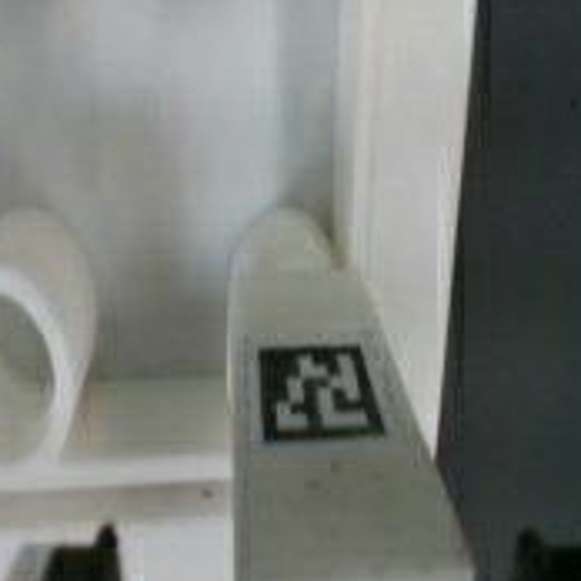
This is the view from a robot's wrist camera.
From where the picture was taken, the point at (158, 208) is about 0.146 m away.
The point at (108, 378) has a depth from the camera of 0.154 m.
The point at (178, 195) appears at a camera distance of 0.146 m.
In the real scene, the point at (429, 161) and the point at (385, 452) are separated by 0.050 m, point to point.
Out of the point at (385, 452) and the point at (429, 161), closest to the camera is the point at (385, 452).
